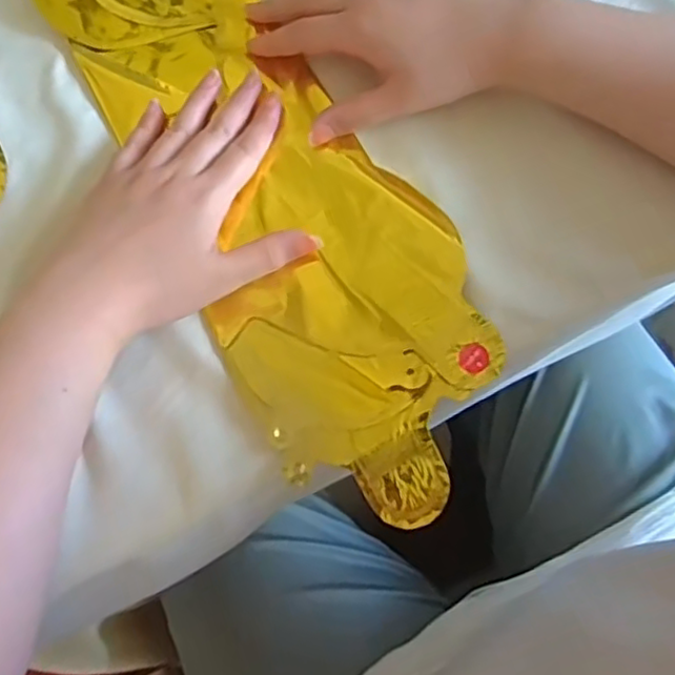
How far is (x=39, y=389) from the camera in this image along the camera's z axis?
0.327 m

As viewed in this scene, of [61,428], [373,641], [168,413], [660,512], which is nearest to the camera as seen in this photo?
[61,428]

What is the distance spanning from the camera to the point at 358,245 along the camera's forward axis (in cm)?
38.0

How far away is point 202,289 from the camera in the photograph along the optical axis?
0.360 meters

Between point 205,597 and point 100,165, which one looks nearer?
point 100,165

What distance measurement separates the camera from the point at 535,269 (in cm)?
38.2

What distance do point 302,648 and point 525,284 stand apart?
1.097 ft

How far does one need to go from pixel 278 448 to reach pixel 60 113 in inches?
9.67

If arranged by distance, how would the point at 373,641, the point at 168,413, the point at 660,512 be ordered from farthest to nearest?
the point at 373,641 → the point at 660,512 → the point at 168,413

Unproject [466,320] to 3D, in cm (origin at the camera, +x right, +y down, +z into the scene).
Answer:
(6.8, -1.4, 36.6)

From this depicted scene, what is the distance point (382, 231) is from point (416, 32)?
0.112m

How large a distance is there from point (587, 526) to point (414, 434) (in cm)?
24.7

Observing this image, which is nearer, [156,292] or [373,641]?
[156,292]

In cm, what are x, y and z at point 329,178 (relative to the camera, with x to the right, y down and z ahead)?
(-0.5, -9.6, 38.8)

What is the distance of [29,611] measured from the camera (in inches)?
13.36

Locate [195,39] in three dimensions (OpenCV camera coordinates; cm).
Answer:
(-9.4, -19.7, 41.8)

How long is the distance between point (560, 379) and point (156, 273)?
0.354 m

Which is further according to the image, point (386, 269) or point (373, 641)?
point (373, 641)

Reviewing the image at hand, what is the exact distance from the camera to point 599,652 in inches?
14.78

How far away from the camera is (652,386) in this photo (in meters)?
0.555

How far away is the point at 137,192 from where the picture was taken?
36.4cm

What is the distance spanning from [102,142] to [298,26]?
0.139m

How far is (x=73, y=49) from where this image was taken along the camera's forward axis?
415mm
